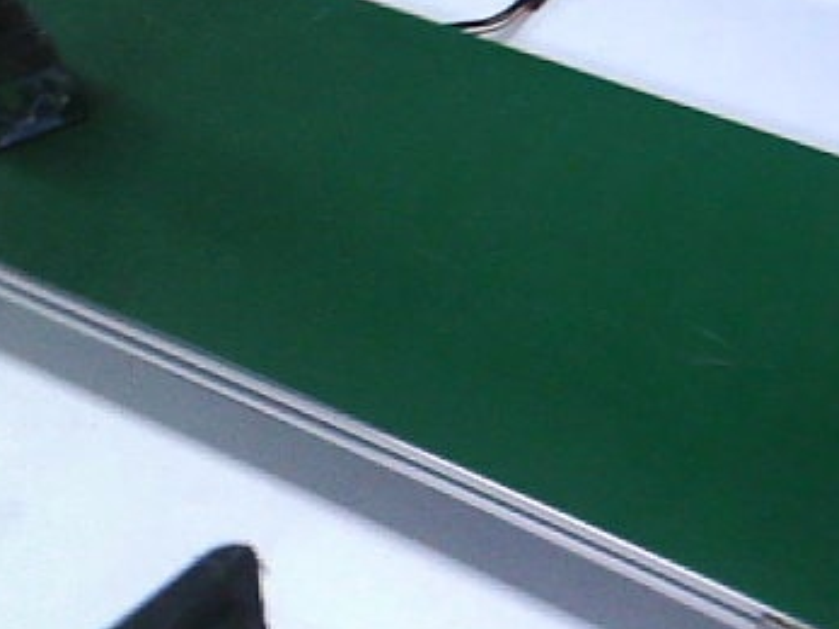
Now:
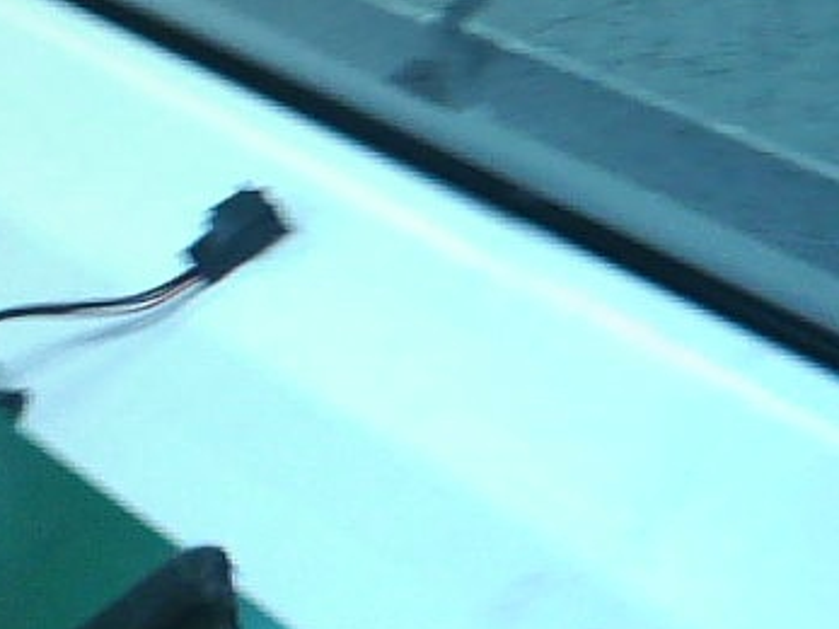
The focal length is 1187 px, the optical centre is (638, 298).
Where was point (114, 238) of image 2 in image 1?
out of view
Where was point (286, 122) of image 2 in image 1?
out of view
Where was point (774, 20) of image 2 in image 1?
out of view
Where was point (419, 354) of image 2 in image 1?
[730, 41]
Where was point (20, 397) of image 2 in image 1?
hidden
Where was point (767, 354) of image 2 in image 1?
out of view
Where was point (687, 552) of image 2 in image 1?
out of view
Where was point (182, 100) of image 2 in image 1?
out of view
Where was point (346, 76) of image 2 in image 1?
out of view
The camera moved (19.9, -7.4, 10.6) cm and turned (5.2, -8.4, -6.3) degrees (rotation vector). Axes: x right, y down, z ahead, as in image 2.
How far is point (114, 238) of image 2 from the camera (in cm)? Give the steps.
Match in image 1: out of view, so can't triangulate
Estimated depth ≈ 44.4 cm
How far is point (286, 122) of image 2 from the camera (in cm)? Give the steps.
Match in image 1: out of view, so can't triangulate
Estimated depth ≈ 48.9 cm
